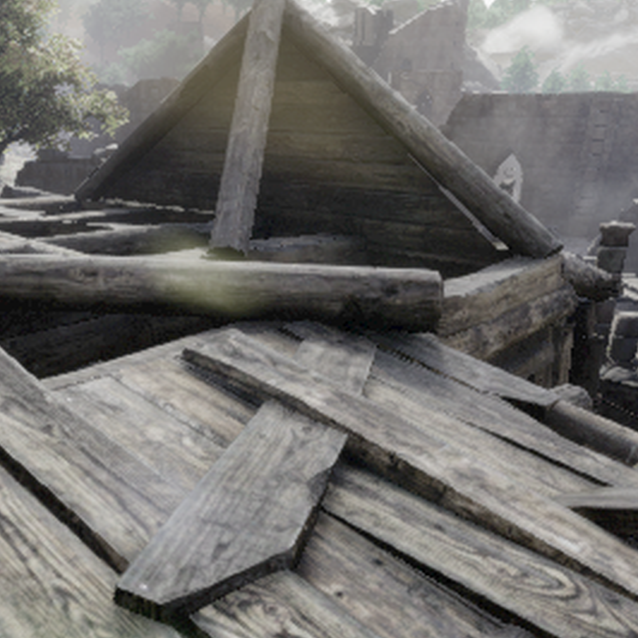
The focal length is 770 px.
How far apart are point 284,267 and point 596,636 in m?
3.33

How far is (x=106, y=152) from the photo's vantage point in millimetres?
19120

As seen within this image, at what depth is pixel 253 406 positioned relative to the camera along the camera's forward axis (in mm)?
4163

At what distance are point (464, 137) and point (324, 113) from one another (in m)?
35.5

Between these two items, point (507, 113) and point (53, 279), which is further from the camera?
point (507, 113)

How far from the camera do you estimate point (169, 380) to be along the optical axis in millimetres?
4219

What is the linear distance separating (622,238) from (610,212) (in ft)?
89.4

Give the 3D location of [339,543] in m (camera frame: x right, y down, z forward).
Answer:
(0.07, 0.93, 3.19)

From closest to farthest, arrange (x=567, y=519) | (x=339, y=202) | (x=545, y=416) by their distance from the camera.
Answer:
(x=567, y=519) < (x=545, y=416) < (x=339, y=202)

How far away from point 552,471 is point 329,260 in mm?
6274

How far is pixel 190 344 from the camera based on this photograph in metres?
4.94

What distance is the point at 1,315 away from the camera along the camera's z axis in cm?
613

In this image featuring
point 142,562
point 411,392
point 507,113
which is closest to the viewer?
point 142,562

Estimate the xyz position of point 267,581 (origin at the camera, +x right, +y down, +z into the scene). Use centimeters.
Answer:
(-19, 96, 274)

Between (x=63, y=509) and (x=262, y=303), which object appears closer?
(x=63, y=509)

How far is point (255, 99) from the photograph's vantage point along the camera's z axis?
9.61 metres

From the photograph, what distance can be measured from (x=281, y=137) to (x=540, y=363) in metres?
4.90

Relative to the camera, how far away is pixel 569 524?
12.0 feet

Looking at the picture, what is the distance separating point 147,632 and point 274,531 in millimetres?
699

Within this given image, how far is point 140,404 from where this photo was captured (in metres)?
3.87

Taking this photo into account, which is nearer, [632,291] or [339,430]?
[339,430]

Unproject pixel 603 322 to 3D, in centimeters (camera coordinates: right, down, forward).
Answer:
(557, 14, 1681)

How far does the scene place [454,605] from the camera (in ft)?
9.88
